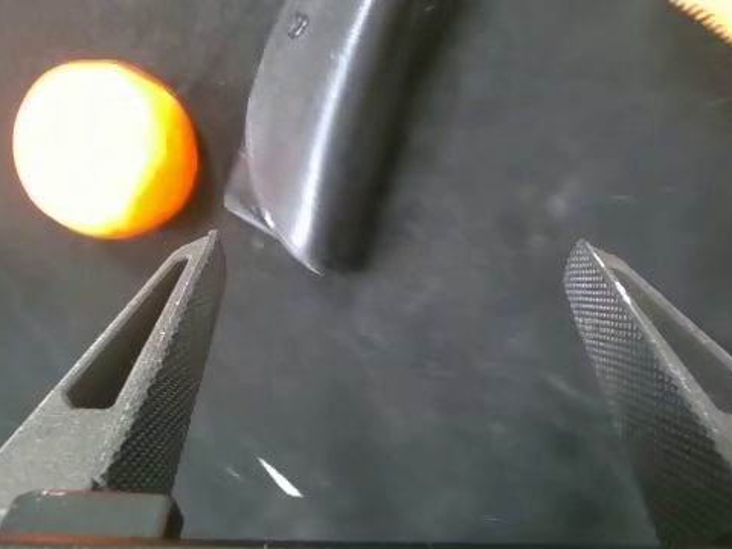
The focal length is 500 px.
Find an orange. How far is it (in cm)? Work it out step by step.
Position in the image: (105, 153)
Endpoints: (105, 61), (105, 237)
Size in the image = 237 - 61 = 176 px
Physical size ≈ 7.4 cm
Distance from the camera = focal length × physical size / size in the image = 500 × 7.4 / 176 = 21.0 cm
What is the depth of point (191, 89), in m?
0.241
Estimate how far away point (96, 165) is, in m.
0.201
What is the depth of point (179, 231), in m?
0.245
